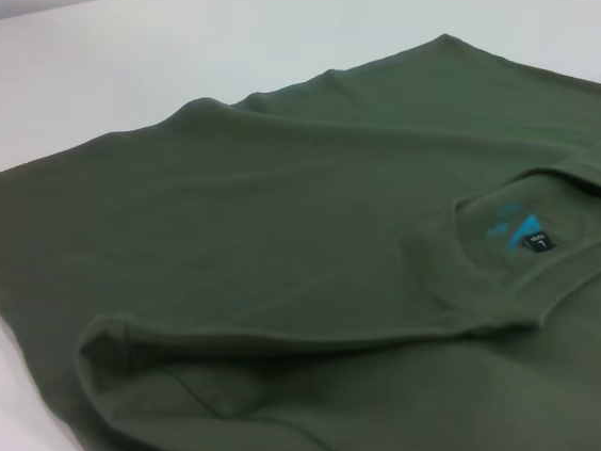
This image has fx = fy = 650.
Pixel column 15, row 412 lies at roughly 286 mm from the camera.
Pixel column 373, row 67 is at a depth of 619 mm.
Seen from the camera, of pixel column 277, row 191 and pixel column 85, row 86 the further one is pixel column 85, row 86.
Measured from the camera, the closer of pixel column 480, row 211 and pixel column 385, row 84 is pixel column 480, row 211.
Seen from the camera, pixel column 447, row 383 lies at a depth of 294 mm.
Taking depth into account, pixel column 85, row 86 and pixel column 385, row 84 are 273 mm apart.
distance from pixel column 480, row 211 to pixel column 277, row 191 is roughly 131 mm
